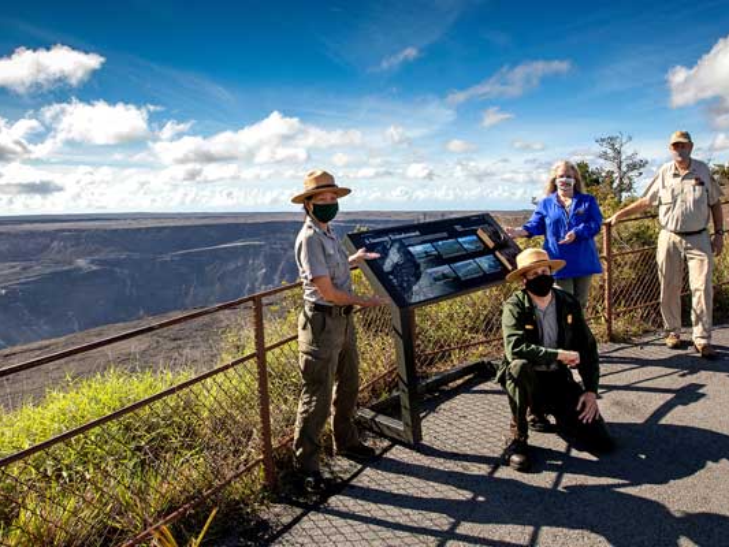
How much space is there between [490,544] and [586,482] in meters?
0.90

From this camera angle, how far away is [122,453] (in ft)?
15.2

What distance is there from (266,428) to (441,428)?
1.49 metres

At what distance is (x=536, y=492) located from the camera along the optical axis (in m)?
3.24

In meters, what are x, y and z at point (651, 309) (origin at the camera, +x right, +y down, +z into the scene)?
(3.87, 0.49, 7.28)

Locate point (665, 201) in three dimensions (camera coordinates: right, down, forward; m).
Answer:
(2.94, -0.70, 5.27)

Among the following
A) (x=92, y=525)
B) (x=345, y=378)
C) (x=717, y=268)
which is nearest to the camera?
(x=92, y=525)

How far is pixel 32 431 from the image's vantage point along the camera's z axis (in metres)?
5.13

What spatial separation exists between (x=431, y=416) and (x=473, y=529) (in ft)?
5.18

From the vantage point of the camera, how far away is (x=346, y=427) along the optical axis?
12.4 feet

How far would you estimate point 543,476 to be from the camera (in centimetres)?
342

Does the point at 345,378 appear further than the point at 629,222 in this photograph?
No

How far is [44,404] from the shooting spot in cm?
698

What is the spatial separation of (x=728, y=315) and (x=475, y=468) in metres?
5.46

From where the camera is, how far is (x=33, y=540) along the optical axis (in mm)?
2852

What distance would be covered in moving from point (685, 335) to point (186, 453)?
17.8 ft

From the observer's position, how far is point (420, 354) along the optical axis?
6.00m

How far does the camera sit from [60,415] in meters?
5.39

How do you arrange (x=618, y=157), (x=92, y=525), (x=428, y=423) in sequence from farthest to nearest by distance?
(x=618, y=157), (x=428, y=423), (x=92, y=525)

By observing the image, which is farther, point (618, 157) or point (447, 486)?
point (618, 157)

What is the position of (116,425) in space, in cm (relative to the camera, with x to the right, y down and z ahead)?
(-221, 137, 489)

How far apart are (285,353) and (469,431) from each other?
261 cm

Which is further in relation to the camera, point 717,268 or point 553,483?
point 717,268
